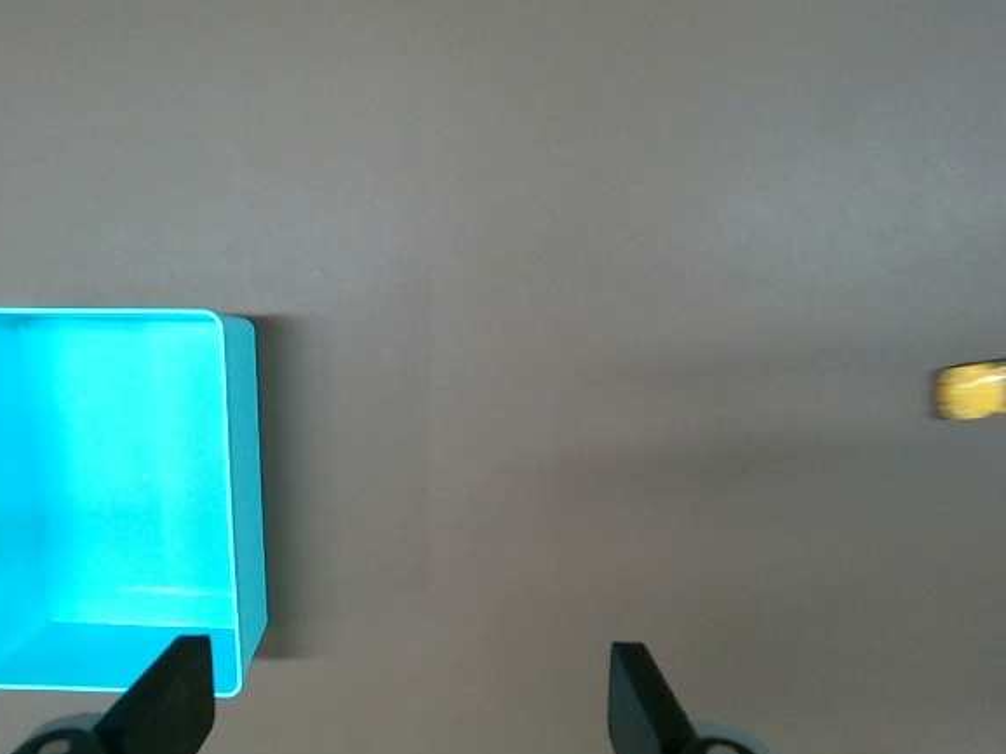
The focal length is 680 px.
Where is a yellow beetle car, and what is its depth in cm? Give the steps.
Pixel: (972, 389)
Edges: (968, 363), (968, 420)
Apparent size = 420 − 363 = 57 px
True size ≈ 5.1 cm
Distance = focal length × true size ÷ apparent size = 680 × 5.1 ÷ 57 = 60.8 cm
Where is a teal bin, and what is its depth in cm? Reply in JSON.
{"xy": [241, 488], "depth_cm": 57.1}
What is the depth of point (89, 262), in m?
0.599
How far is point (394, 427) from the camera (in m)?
0.616
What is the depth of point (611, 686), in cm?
14.8
